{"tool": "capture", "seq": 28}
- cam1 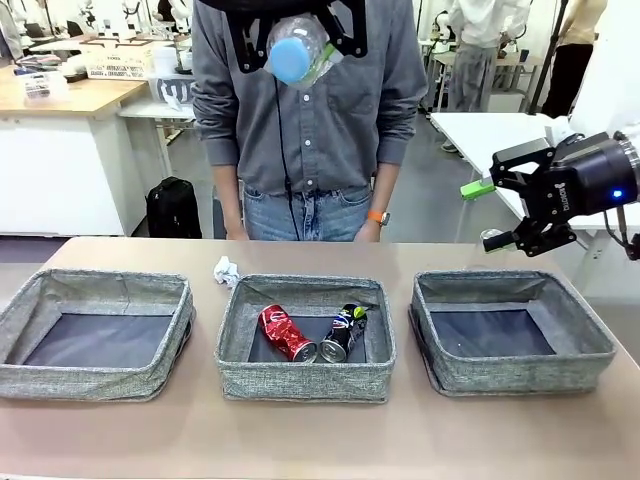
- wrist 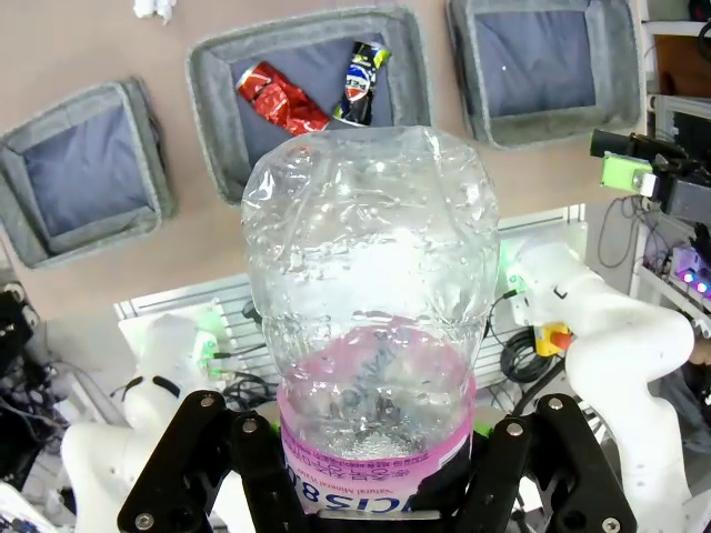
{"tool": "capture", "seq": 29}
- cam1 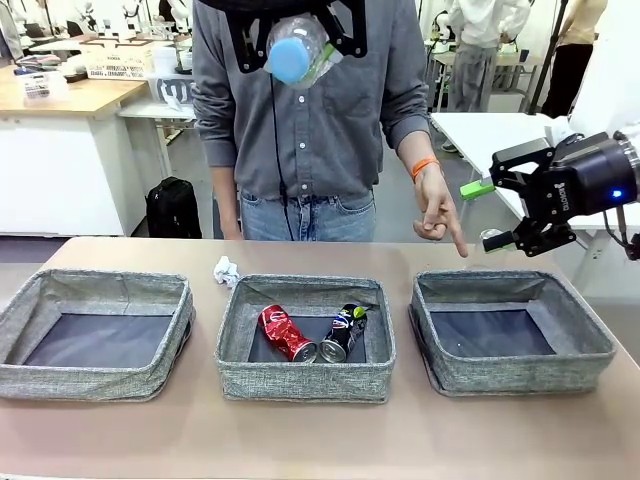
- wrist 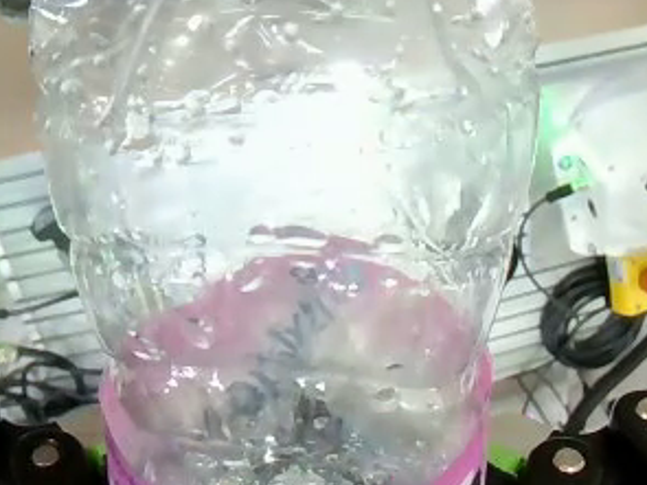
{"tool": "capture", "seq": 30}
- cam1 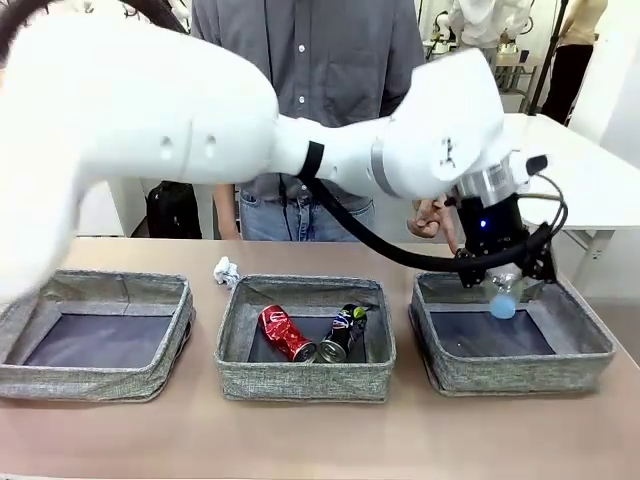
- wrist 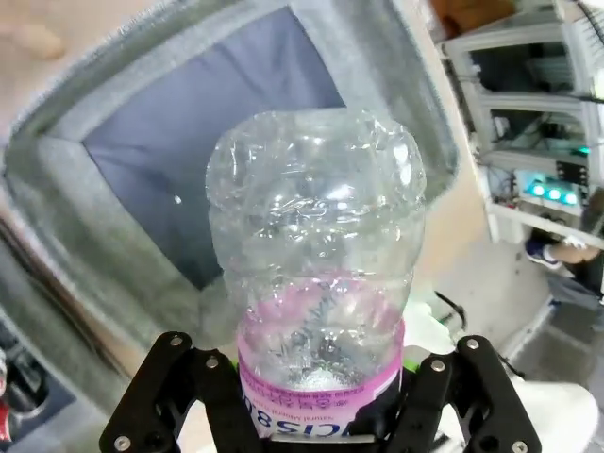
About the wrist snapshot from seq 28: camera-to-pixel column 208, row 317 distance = 31.3 inches
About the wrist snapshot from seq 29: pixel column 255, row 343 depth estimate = 3.5 inches
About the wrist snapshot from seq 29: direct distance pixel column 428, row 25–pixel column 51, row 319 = 32.6 inches
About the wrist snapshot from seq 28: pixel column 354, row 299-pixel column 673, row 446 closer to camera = pixel column 354, row 299
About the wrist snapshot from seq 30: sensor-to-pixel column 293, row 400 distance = 3.4 inches
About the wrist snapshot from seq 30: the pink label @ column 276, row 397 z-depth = 3.4 inches
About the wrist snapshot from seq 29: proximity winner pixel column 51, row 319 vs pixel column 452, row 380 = pixel column 452, row 380
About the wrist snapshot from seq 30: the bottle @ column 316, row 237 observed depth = 3.4 inches
